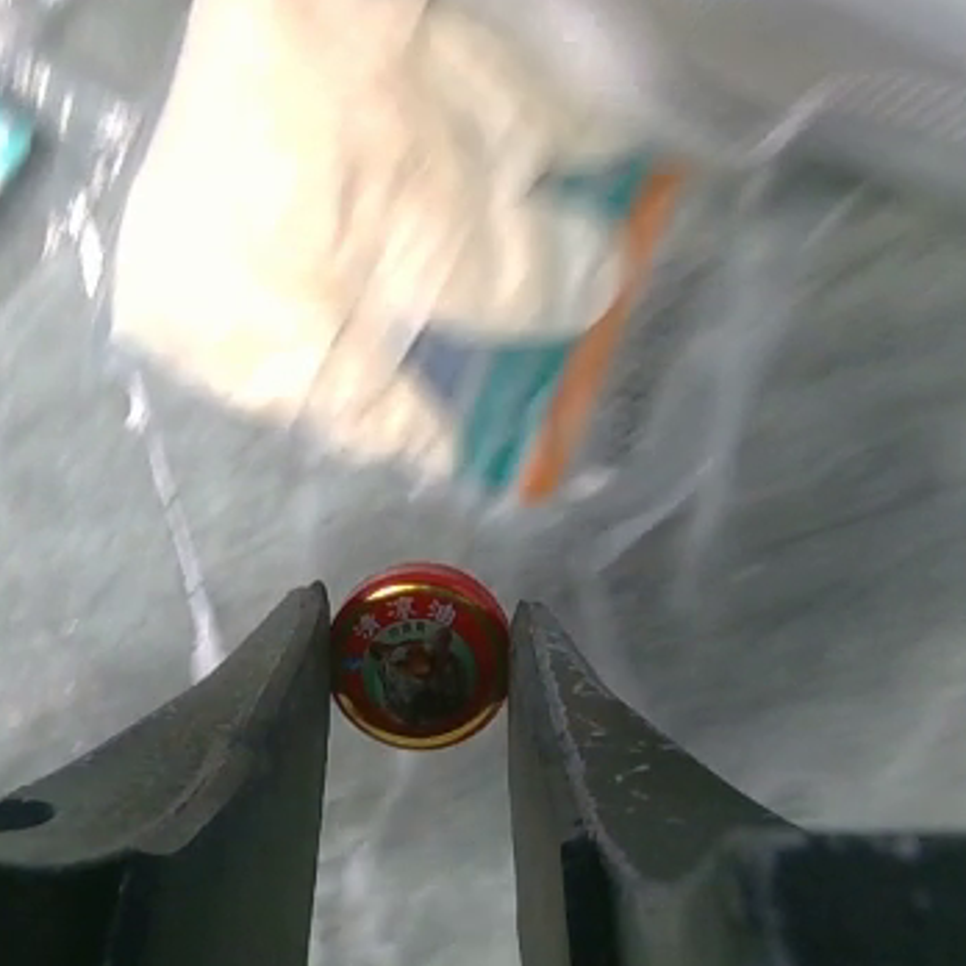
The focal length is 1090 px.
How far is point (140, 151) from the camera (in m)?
0.21
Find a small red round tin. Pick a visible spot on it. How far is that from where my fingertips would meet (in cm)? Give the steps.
Where the fingertips would meet: at (427, 622), depth ≈ 14.9 cm
Small red round tin: at (417, 662), depth ≈ 14.5 cm
Ahead = object depth − fingertip depth = 14.5 − 14.9 = -0.4 cm
Right of the fingertips ≈ -0.1 cm
Down from the fingertips ≈ 0.5 cm
Straight-line distance = √(ahead² + right² + down²) = √((-0.4)² + (-0.1)² + 0.5²) = 0.6 cm
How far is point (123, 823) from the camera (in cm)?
7.5
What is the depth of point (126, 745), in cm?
9.3
